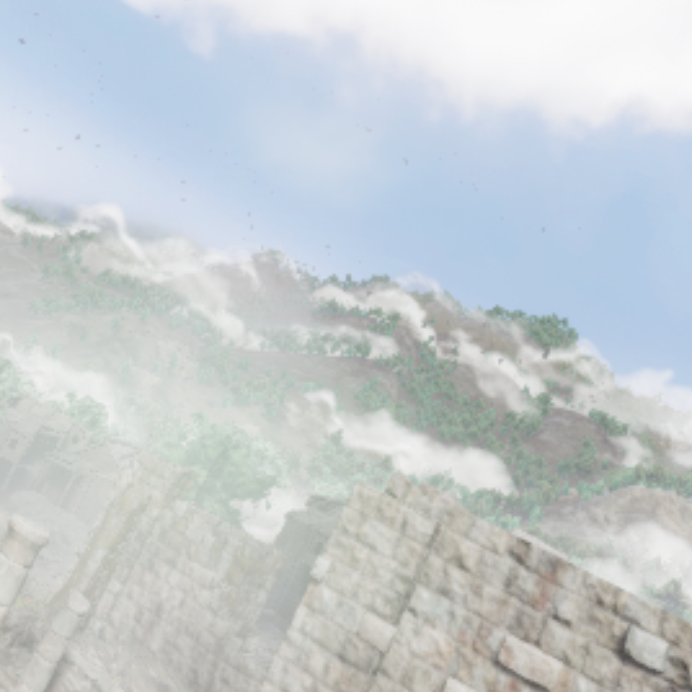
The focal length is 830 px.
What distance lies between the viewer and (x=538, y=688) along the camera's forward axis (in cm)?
1151

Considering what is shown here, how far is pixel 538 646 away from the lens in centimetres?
1166

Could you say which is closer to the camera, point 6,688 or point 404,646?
point 404,646

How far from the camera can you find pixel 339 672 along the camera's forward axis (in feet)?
38.9

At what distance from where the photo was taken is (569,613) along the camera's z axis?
11693 millimetres

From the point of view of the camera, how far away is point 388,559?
12.1 metres

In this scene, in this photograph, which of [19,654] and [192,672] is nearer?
[19,654]

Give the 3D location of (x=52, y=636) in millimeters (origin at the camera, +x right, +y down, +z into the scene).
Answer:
(-6361, 6028, 18337)

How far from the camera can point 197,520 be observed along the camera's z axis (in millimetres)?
24334

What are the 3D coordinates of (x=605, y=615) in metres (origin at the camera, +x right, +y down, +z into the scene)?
(3.23, 3.32, 11.58)

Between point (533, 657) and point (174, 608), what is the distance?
46.5 feet

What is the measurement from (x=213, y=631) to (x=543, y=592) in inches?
525

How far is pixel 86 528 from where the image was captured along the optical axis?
70.5 meters

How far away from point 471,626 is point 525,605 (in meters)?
0.77

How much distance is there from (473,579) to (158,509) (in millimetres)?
14162

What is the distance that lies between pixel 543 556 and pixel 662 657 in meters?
1.72

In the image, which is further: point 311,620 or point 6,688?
point 6,688

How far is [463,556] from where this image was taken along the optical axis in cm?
1222

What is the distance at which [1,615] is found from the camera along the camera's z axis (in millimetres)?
10815

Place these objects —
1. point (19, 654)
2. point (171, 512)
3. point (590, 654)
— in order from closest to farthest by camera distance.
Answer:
point (590, 654) → point (19, 654) → point (171, 512)

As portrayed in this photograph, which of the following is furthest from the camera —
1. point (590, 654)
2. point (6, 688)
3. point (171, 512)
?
point (171, 512)

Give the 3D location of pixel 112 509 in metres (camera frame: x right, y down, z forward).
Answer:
(-6.72, 4.44, 23.80)

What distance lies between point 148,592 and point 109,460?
57.7 m
